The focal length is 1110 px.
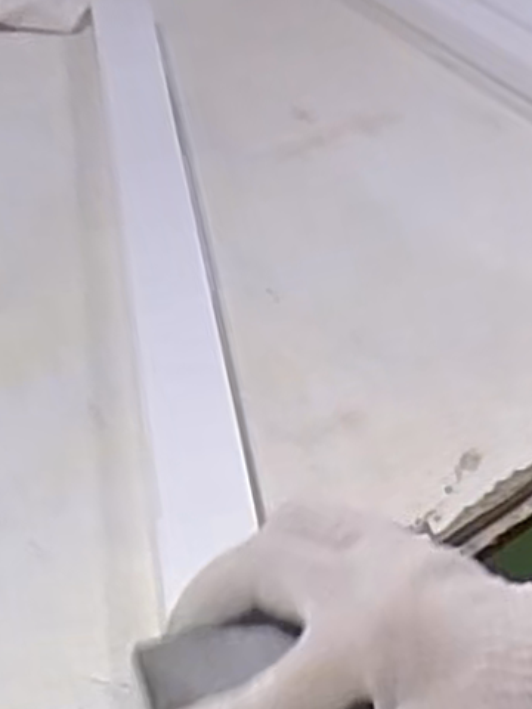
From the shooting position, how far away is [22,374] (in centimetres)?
58.6

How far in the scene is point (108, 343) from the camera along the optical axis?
608 mm

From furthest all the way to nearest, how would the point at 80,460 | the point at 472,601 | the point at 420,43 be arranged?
the point at 420,43
the point at 80,460
the point at 472,601

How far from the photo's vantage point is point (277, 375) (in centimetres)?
60.0

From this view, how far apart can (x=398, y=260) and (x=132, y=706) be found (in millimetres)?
368

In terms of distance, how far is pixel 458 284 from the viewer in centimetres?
70.2

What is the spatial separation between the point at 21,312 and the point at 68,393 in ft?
0.25

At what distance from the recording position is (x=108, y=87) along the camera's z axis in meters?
0.87

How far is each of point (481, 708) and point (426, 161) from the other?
528 millimetres

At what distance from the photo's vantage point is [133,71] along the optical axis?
89.1cm

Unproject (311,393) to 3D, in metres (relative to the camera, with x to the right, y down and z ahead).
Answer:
(0.024, 0.021, 0.597)

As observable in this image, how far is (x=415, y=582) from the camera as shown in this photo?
37.8cm

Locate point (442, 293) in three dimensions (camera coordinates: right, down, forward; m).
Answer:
(0.108, -0.037, 0.696)

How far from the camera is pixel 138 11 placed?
943 mm

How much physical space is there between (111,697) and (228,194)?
392mm

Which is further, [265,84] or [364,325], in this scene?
[265,84]

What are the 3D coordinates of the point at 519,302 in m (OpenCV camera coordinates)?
(0.154, -0.031, 0.692)

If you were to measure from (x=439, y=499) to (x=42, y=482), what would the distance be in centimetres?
19.5

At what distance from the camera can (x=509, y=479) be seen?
1.847ft

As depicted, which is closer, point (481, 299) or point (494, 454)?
point (494, 454)

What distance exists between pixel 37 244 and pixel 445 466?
28.7 centimetres

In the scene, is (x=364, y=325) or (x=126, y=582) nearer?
(x=126, y=582)

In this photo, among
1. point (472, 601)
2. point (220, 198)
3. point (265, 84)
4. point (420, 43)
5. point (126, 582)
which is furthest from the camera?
point (420, 43)
